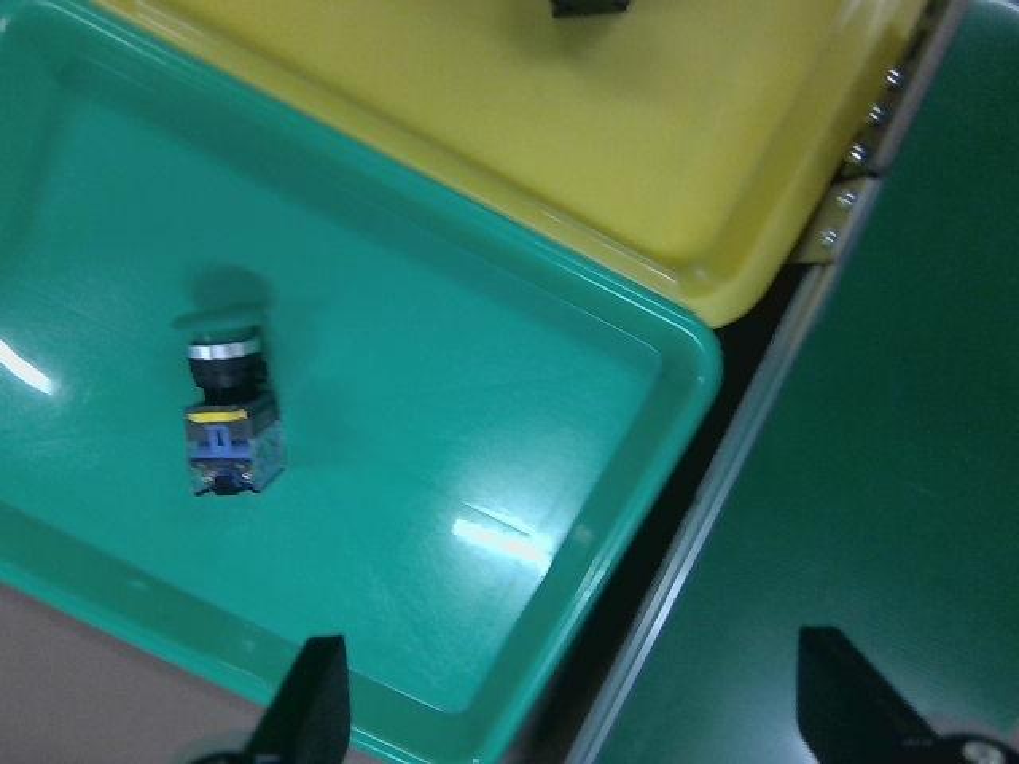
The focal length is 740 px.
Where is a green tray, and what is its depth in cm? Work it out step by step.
Pixel: (494, 401)
Endpoints: (130, 641), (379, 155)
Apparent size = √((379 - 130)² + (641 - 155)²) = 546 px
Physical size ≈ 24.9 cm
Depth = focal length · physical size / apparent size = 740 · 24.9 / 546 = 33.7 cm
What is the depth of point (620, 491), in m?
0.331
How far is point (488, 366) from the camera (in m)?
0.338
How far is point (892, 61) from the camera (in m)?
0.280
